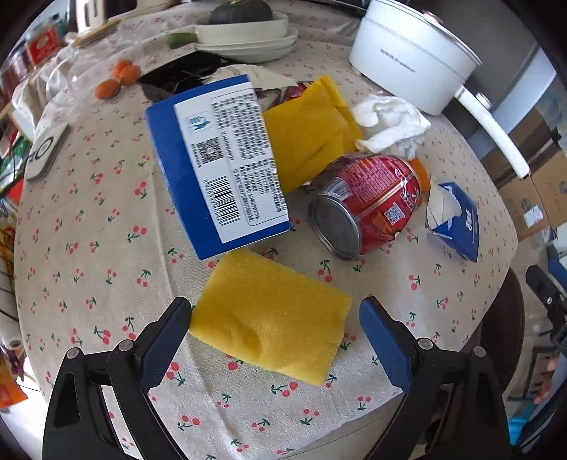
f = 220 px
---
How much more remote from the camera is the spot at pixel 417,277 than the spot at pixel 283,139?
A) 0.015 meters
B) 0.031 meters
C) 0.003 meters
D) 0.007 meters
B)
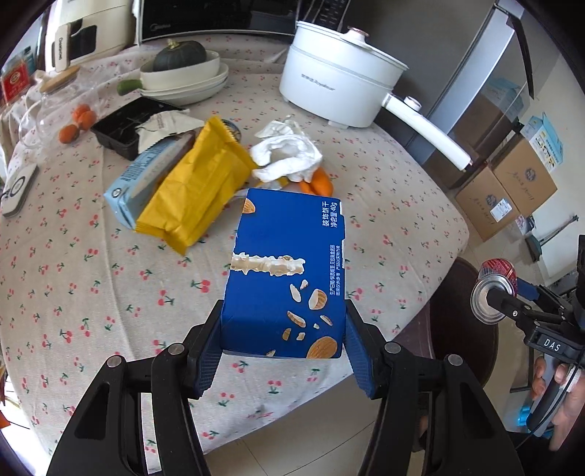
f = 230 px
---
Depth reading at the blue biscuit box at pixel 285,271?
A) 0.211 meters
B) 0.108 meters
B)
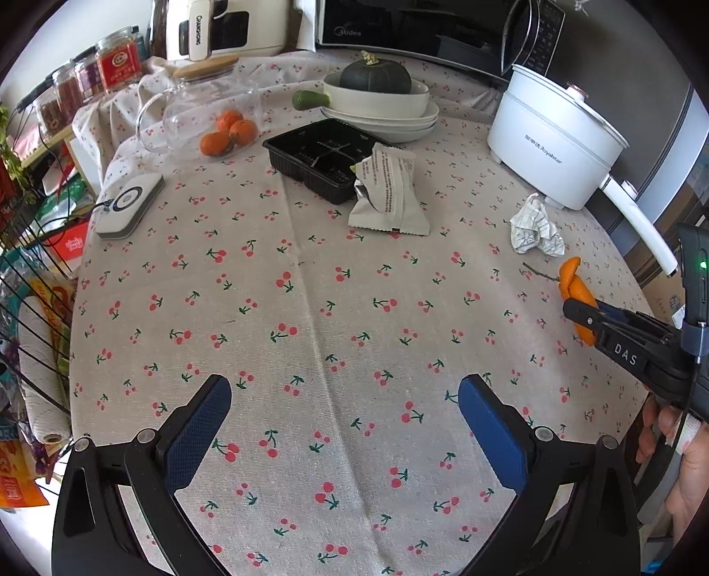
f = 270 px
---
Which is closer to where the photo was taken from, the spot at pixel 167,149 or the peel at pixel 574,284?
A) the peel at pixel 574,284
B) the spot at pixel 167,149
A)
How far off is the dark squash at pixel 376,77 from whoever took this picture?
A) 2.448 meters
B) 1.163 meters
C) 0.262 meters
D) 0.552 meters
C)
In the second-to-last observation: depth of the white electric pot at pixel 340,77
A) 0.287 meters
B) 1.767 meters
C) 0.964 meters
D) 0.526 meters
A)
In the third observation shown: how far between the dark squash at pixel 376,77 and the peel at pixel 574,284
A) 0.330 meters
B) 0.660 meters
A)
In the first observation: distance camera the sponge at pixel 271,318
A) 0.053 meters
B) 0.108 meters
B)
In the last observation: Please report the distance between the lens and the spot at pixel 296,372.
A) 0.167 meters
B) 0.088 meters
A)
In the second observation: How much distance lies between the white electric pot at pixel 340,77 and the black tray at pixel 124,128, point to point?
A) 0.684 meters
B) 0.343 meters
B)
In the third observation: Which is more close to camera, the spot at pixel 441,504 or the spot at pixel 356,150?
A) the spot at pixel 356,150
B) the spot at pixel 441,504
B)
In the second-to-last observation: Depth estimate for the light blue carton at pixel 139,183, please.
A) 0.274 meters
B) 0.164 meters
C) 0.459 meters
B)
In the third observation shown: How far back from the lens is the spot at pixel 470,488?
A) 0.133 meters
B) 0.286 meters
A)
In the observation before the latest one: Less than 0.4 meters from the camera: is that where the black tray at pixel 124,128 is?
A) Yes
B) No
A)
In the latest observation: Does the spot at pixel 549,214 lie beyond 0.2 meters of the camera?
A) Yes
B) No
A)
